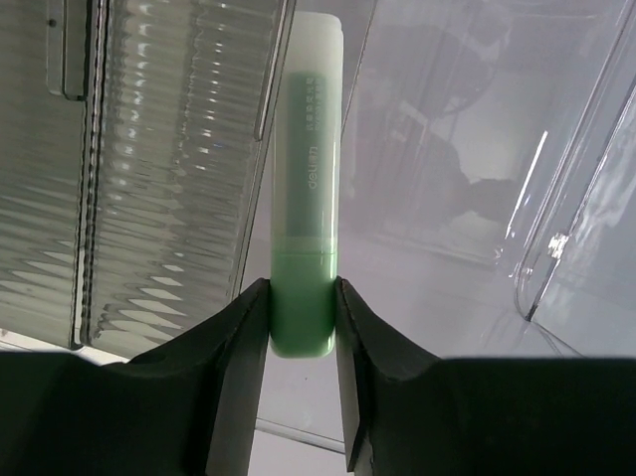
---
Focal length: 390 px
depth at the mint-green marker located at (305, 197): 13 cm
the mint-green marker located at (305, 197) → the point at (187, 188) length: 4 cm
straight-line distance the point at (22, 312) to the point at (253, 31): 12 cm
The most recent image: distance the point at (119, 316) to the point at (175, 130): 7 cm
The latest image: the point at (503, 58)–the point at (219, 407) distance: 26 cm
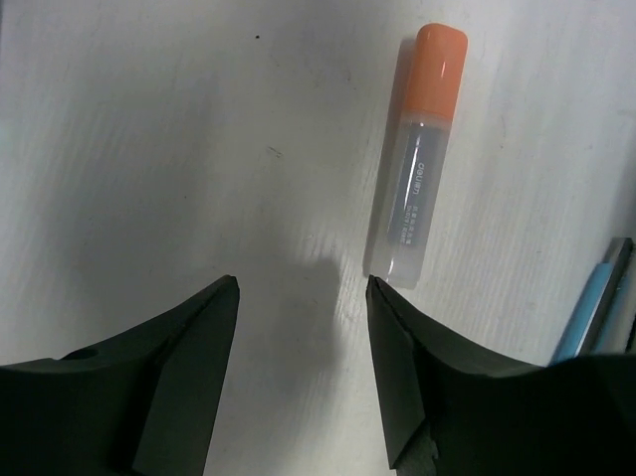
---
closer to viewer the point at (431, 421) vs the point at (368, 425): the point at (431, 421)
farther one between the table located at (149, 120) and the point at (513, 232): the point at (513, 232)
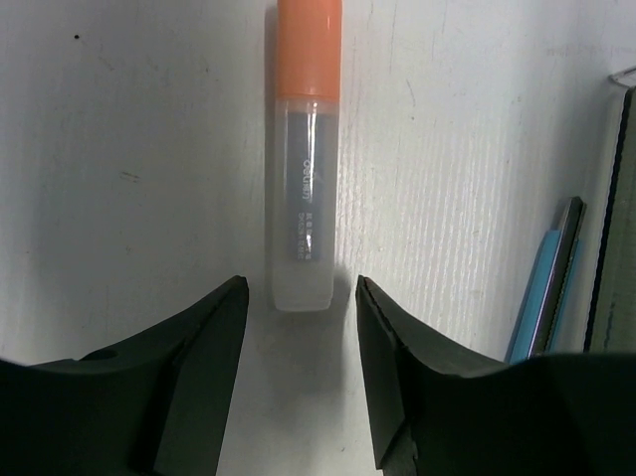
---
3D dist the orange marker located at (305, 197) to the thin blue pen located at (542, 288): 12 cm
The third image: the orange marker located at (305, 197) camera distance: 15 cm
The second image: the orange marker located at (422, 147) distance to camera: 17 cm
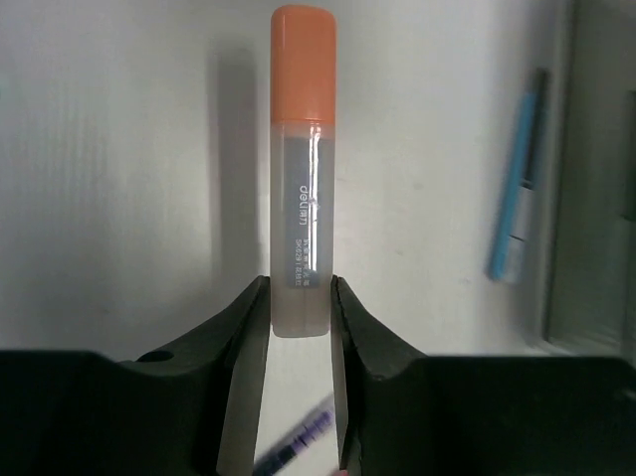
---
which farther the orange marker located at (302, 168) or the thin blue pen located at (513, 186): the thin blue pen
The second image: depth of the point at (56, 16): 15 cm
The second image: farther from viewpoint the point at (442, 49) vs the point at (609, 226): the point at (609, 226)
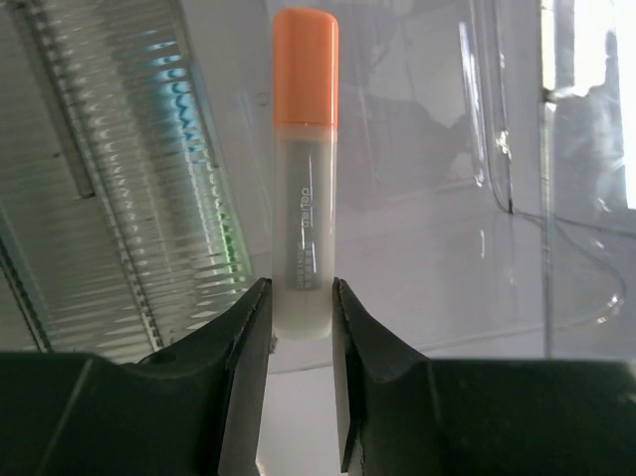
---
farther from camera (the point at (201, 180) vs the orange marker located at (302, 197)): the point at (201, 180)
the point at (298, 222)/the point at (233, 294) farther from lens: the point at (233, 294)
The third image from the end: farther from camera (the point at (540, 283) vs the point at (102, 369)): the point at (540, 283)
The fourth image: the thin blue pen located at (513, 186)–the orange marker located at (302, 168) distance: 17 cm
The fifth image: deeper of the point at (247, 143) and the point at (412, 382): the point at (247, 143)
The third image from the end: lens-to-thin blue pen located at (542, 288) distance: 18 cm
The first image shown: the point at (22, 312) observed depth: 13 cm
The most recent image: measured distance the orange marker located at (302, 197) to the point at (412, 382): 10 cm
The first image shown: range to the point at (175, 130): 11 cm
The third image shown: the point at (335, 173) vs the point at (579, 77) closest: the point at (335, 173)
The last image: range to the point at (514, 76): 27 cm
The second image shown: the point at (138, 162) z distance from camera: 16 cm
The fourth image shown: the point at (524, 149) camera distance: 25 cm
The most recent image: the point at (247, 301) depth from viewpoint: 12 cm
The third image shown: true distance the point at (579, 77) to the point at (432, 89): 8 cm
